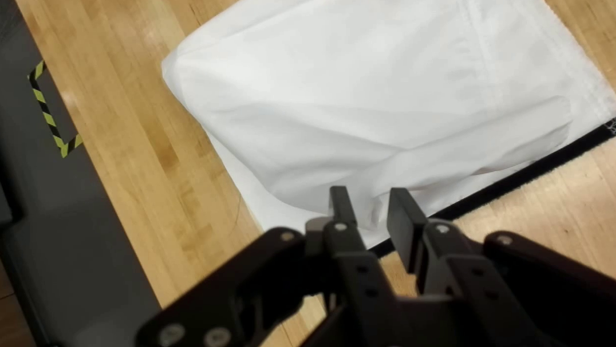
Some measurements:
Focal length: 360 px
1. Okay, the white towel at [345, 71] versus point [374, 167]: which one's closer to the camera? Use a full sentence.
Of point [374, 167] and the white towel at [345, 71], the one nearer the lens is point [374, 167].
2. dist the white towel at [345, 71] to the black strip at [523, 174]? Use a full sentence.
distance from the white towel at [345, 71] to the black strip at [523, 174] is roughly 0.170 metres
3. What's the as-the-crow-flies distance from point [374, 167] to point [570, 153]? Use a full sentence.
Point [374, 167] and point [570, 153] sit about 0.167 metres from each other.
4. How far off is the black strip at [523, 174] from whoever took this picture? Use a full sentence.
From the lens, the black strip at [523, 174] is about 0.290 metres away.
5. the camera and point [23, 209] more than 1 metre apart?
Yes
